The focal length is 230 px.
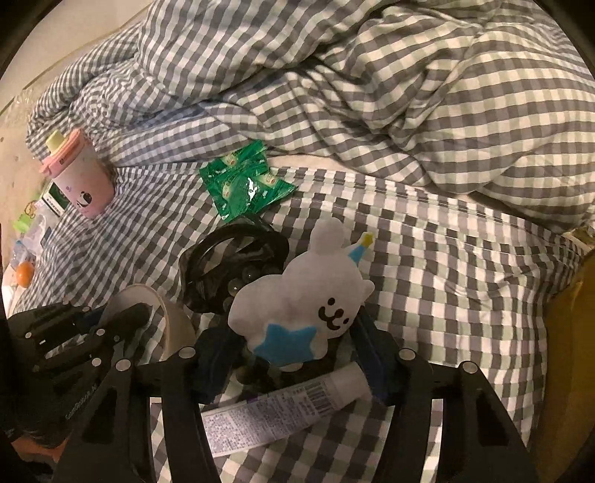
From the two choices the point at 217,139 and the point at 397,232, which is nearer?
the point at 397,232

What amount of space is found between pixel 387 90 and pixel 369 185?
3.31 inches

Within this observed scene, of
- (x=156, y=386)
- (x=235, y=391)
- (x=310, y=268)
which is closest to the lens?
(x=156, y=386)

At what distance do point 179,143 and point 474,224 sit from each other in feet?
1.075

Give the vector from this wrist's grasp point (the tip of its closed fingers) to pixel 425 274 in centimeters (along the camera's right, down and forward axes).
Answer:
(8.6, -2.0, 1.0)

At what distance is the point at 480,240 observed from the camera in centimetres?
14.2

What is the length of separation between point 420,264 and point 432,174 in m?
0.082

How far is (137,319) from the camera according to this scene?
13.5 cm

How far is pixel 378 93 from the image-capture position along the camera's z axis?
0.459 ft

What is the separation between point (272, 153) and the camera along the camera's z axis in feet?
0.776

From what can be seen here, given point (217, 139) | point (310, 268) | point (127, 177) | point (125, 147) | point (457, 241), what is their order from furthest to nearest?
point (127, 177), point (125, 147), point (217, 139), point (457, 241), point (310, 268)

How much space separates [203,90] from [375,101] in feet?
0.548

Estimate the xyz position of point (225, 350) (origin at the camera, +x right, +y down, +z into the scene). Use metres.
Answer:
(-0.028, 0.040, 0.081)

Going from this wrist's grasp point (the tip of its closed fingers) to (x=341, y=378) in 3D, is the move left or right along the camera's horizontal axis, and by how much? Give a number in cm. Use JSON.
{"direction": "right", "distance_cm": 2.1}

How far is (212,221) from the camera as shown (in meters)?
0.195

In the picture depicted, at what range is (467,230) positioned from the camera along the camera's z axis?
0.149 meters

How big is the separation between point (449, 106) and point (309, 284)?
161 millimetres

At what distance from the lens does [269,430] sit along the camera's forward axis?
9.6cm

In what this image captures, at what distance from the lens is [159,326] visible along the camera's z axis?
14.6 cm

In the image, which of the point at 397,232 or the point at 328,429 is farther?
the point at 397,232

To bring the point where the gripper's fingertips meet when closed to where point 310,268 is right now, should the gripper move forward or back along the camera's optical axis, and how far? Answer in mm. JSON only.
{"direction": "back", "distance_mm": 36}

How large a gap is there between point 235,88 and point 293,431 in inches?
11.40

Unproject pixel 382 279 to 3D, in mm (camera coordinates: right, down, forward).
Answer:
(56, 20, 144)

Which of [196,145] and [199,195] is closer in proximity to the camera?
[199,195]

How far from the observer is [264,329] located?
0.295ft

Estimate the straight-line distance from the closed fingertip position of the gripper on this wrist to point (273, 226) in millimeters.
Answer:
78

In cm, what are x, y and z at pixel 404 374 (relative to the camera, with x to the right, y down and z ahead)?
(3.7, 4.4, 6.5)
